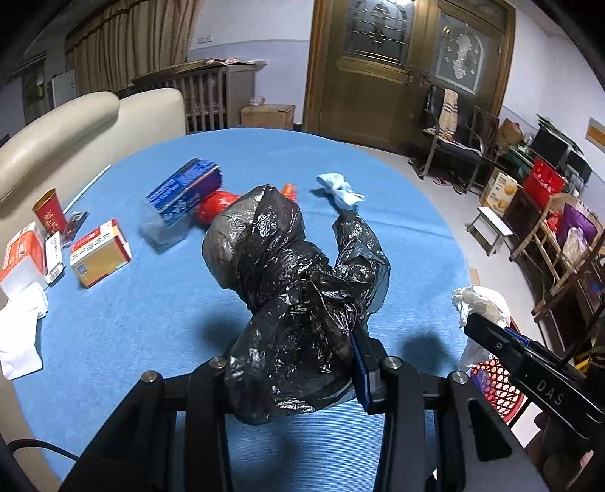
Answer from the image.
Input: does the camera sit more than 0.15 m from the spot at (380,370)
[a] No [b] Yes
Output: [a]
Input: Which is the more faraway one, the spot at (342,332) or the spot at (378,252)?
[a] the spot at (378,252) [b] the spot at (342,332)
Output: [a]
Input: What's the camera depth reading for the spot at (230,257)?
[a] 0.16 m [b] 0.10 m
Output: [b]
Input: Estimate how far from the lens the spot at (268,301) is.
[a] 0.10 m [b] 0.21 m [c] 0.04 m
Output: [a]
Input: Report the depth value at the spot at (153,152).
[a] 1.71 m [b] 3.14 m [c] 0.93 m [d] 0.51 m
Output: [d]
